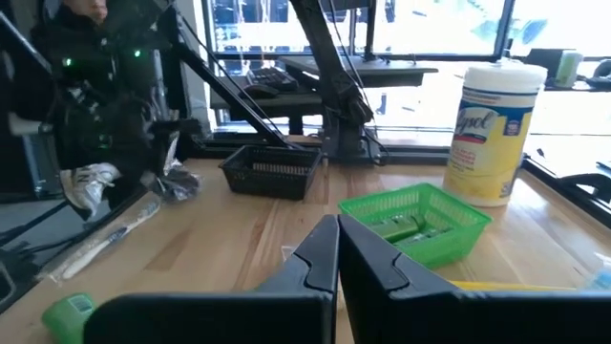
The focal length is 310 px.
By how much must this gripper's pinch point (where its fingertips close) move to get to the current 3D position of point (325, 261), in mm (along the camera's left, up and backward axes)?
(8, -1, 39)

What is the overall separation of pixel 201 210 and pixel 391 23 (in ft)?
11.172

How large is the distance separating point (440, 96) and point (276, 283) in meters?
3.334

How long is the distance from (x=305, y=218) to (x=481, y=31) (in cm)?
354.6

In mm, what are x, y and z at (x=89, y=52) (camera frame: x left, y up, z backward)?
(298, 162, -412)

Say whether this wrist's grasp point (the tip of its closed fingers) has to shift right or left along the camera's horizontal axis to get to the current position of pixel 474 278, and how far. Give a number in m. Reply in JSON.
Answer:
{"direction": "right", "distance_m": 0.173}

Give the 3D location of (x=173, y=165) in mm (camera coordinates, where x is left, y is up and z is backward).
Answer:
(237, 12, -530)

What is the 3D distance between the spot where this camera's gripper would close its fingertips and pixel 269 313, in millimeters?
76

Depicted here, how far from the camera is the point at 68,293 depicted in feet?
1.060

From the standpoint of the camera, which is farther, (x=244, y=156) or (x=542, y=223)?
(x=244, y=156)

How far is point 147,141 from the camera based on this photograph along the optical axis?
0.464 m

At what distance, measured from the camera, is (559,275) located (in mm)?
353

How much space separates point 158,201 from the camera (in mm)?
505

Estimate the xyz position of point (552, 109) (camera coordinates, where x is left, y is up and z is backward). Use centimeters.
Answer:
(-235.8, 62.5, -302.9)

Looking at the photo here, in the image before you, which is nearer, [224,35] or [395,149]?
[395,149]

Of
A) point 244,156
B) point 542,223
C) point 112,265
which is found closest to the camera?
point 112,265

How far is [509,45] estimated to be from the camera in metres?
3.131

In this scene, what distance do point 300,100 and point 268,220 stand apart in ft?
1.875

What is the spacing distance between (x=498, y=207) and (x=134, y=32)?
597 mm

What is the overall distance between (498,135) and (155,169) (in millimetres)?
522

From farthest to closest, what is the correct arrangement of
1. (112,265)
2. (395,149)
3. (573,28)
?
1. (573,28)
2. (395,149)
3. (112,265)

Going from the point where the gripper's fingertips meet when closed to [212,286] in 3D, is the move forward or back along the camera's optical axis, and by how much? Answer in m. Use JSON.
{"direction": "forward", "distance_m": 0.228}

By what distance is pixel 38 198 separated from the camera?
7.235ft

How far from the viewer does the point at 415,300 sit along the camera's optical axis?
49mm

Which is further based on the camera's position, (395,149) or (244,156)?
(395,149)

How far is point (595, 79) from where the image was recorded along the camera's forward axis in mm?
2013

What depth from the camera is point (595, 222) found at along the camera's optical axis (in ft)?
1.495
